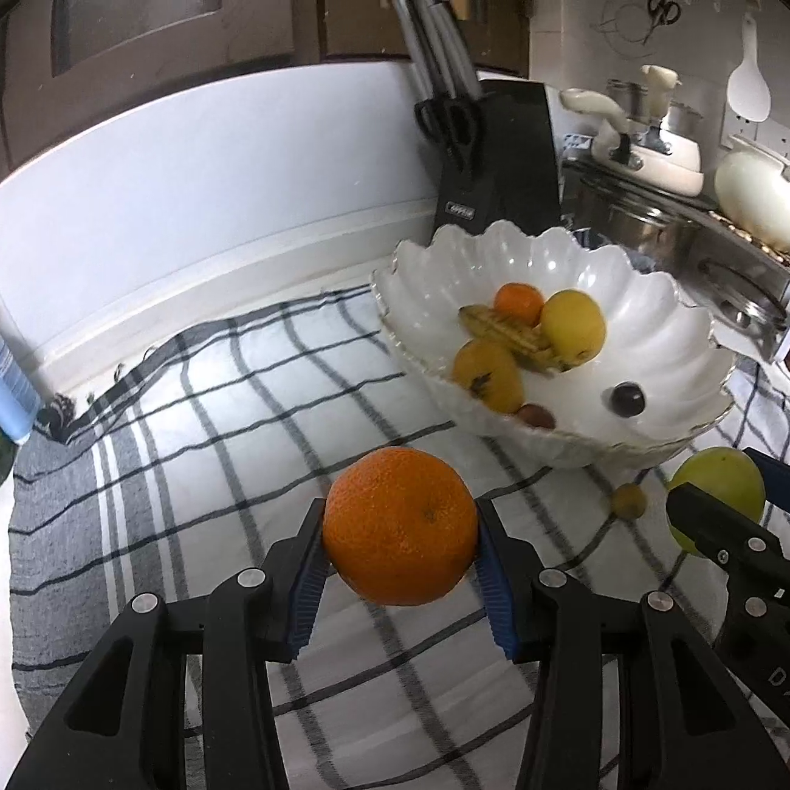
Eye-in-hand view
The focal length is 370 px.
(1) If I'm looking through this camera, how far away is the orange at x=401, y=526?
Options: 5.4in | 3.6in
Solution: 3.6in
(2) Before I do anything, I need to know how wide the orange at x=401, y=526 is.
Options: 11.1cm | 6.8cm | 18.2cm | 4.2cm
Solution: 4.2cm
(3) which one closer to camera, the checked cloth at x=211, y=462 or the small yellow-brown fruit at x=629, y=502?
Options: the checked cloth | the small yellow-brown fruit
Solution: the small yellow-brown fruit
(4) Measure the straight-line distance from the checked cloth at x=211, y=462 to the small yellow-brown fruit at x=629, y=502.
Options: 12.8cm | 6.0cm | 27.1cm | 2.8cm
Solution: 27.1cm
